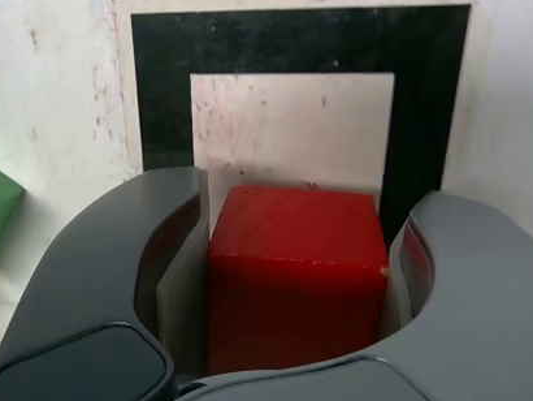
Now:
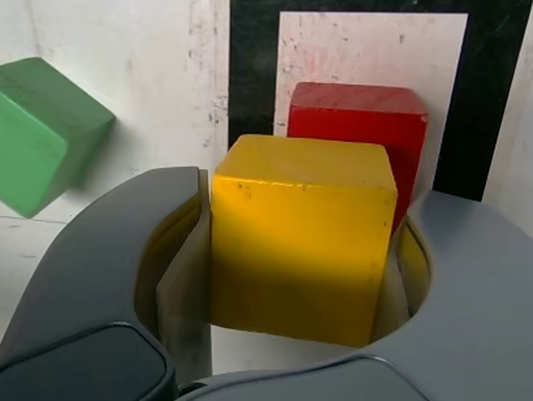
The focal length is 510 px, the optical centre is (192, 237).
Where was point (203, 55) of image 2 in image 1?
[112, 122]
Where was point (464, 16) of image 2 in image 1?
[391, 76]
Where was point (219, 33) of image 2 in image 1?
[126, 99]
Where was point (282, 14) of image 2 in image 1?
[193, 78]
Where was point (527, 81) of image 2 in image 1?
[465, 144]
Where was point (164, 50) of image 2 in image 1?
[69, 117]
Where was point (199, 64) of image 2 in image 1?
[108, 132]
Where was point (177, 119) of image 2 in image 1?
[91, 190]
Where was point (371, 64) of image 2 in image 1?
[294, 129]
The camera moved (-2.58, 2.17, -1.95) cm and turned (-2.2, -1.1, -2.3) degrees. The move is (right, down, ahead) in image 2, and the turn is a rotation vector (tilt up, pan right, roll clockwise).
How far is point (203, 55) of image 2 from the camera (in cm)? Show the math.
Same point in image 1: (112, 122)
Lens distortion: small
With the camera's turn undone = (112, 122) rotated by (2.2, 1.1, 2.3) degrees = (126, 99)
Shift in x = 126 - 203 = -77 px
Pixels from centre = 126 - 192 = -66 px
Depth = (focal length * move right - pixels from centre * move ahead) / shift = (510 * (-2.58) - (-66) * (-1.95)) / (-77) = (-1315.8 - 128.7) / (-77) = -1444.5 / (-77) = 18.8 cm
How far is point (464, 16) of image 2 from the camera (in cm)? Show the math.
Same point in image 1: (391, 76)
Lens distortion: small
With the camera's turn undone = (391, 76) rotated by (2.2, 1.1, 2.3) degrees = (412, 61)
Shift in x = 412 - 464 = -52 px
Pixels from centre = 412 - 192 = 220 px
Depth = (focal length * move right - pixels from centre * move ahead) / shift = (510 * (-2.58) - 220 * (-1.95)) / (-52) = (-1315.8 - (-429)) / (-52) = -886.8 / (-52) = 17.1 cm
